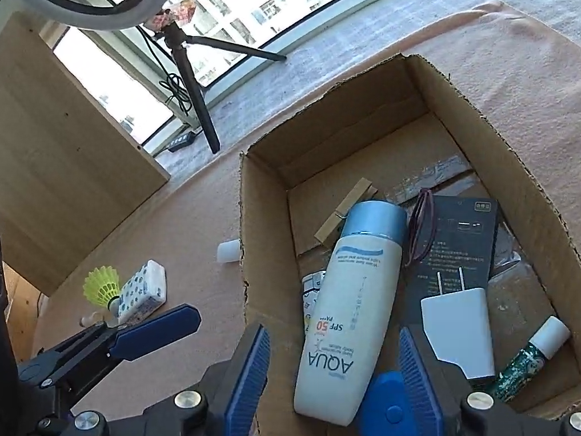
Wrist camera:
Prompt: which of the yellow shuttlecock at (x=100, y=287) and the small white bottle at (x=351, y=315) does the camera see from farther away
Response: The yellow shuttlecock

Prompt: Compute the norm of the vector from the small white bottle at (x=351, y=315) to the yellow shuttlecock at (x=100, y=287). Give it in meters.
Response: 0.387 m

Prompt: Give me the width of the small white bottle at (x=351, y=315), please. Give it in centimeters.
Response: 4.5 cm

